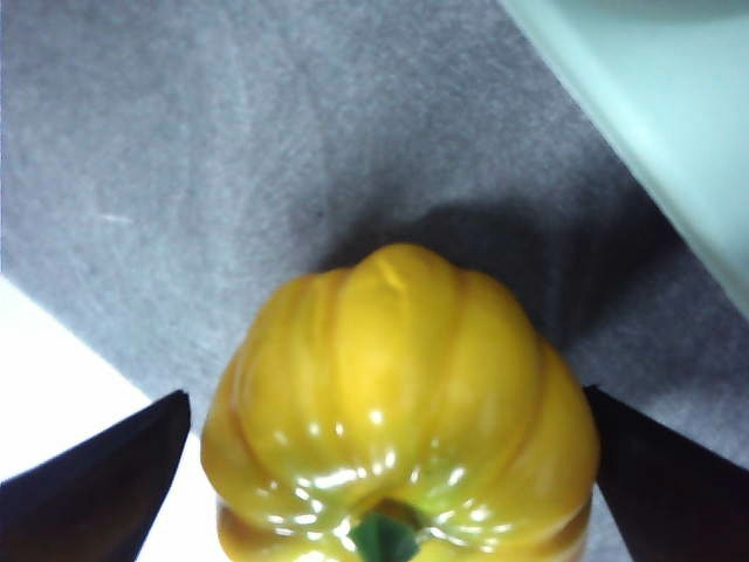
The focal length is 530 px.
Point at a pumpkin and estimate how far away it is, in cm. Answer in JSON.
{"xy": [398, 397], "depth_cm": 8.6}
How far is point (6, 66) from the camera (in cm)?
12.7
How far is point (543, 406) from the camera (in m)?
0.092
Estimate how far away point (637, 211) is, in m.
0.115
